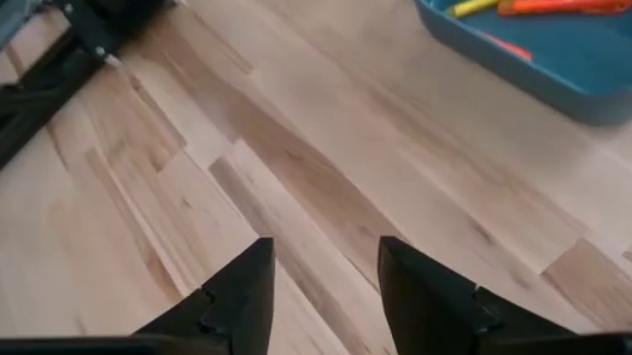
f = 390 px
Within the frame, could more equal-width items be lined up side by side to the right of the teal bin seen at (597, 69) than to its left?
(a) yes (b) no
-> (b)
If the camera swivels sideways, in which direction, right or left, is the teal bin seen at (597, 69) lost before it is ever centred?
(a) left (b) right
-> (a)
